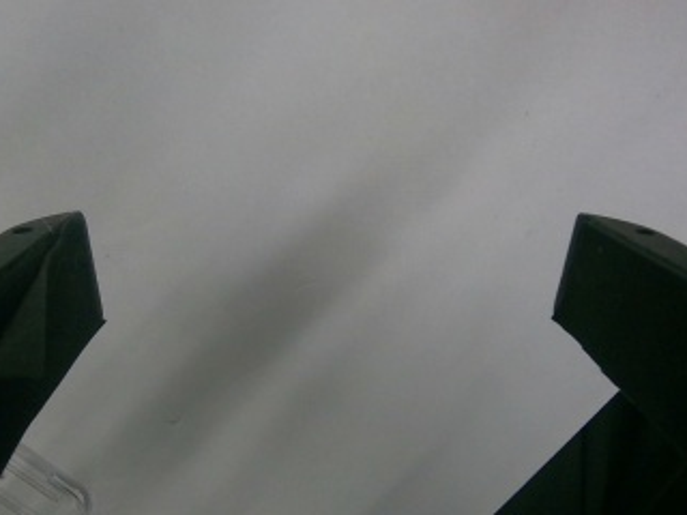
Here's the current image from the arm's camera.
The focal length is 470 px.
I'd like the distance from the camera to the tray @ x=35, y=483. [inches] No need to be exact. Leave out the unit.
6
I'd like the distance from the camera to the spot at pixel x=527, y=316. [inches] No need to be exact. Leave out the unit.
7
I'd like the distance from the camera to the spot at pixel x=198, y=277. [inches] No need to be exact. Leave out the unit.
6
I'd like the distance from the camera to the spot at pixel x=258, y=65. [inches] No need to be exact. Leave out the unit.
5
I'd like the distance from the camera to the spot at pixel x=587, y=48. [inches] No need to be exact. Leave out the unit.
6
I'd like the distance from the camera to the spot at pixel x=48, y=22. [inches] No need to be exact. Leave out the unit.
5
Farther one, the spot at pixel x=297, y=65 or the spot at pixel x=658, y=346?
spot at pixel x=297, y=65
